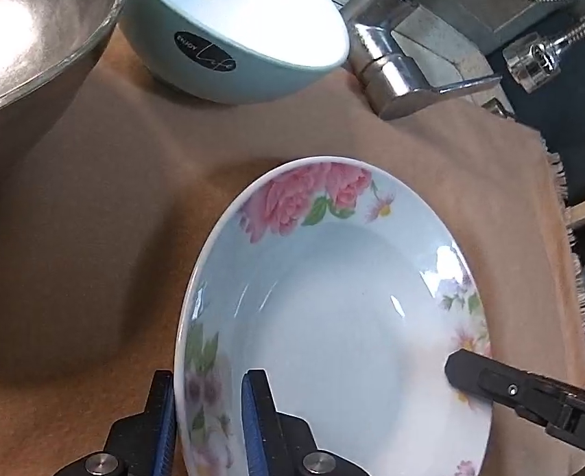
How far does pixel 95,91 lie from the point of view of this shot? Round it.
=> Approximately 16 centimetres.
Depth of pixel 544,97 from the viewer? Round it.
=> That's 50 centimetres.
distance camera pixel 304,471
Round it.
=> Somewhere near 7 centimetres.
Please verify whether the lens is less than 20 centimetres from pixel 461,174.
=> No
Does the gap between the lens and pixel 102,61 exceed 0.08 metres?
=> Yes
